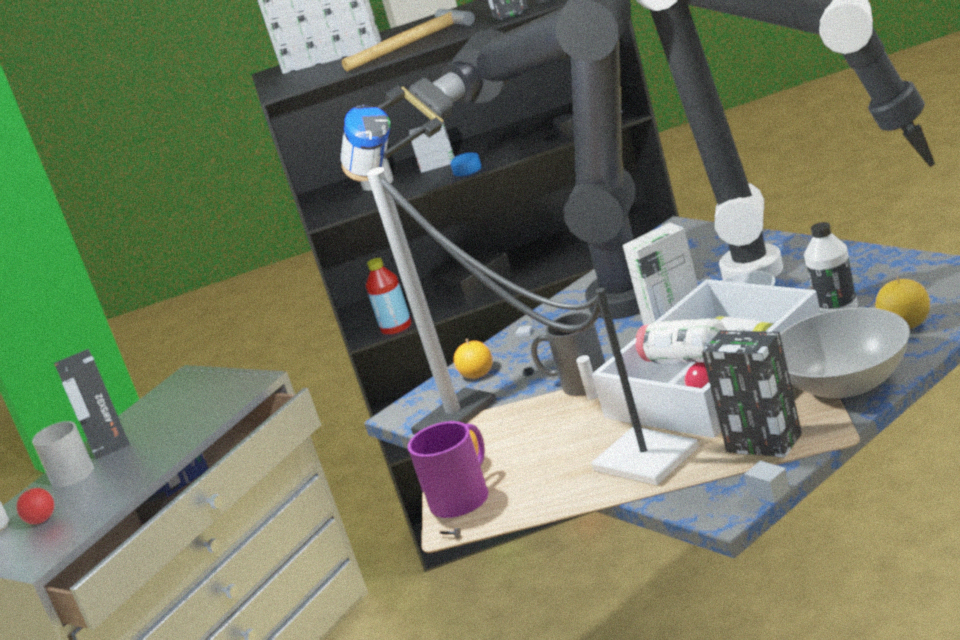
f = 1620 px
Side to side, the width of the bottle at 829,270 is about 0.06 m.
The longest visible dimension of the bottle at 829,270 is 0.14 m.
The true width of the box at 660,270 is 0.10 m.
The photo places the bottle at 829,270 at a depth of 2.46 m.
